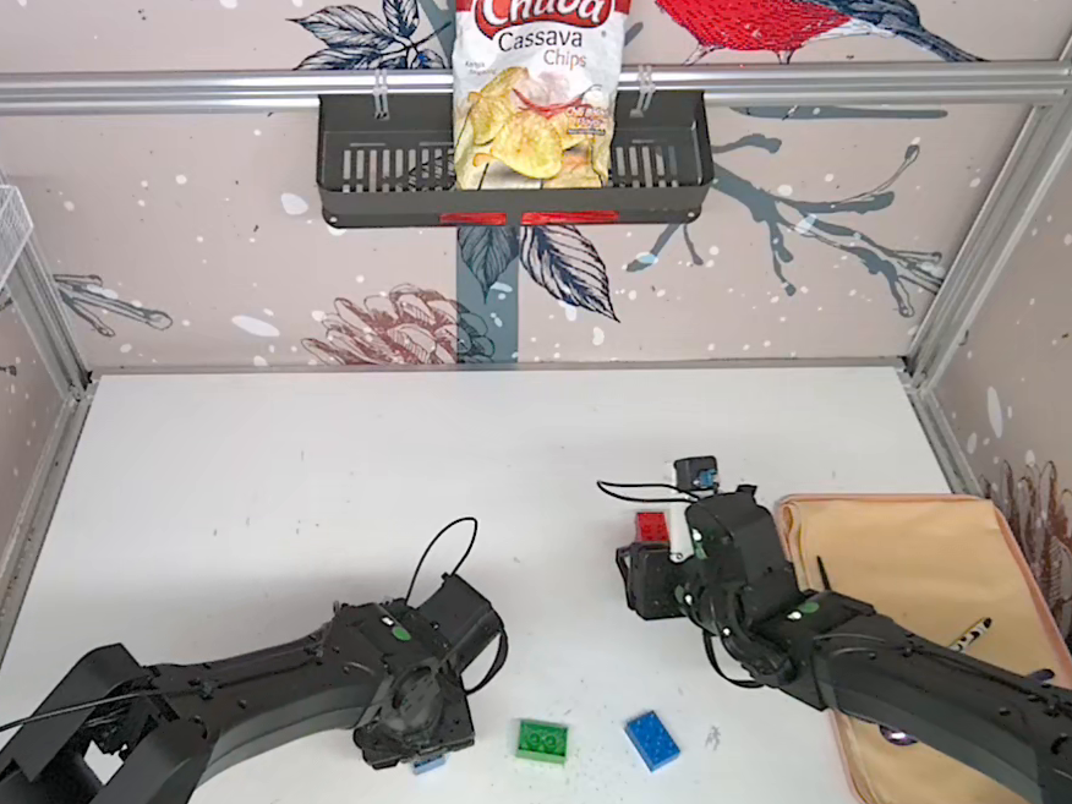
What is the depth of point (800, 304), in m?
1.23
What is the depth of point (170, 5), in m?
0.91
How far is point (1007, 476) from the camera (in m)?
1.10
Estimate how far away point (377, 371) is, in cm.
126.8
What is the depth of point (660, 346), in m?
1.25
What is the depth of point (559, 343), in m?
1.26
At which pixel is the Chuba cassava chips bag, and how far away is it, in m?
(540, 14), 0.864 m
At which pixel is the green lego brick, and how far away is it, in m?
(542, 742), 0.894 m
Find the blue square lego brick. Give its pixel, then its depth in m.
(652, 742), 0.877 m
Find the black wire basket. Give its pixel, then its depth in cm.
(384, 159), 96.3 cm
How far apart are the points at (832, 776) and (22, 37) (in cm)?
110.8
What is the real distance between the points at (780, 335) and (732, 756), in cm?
61.8
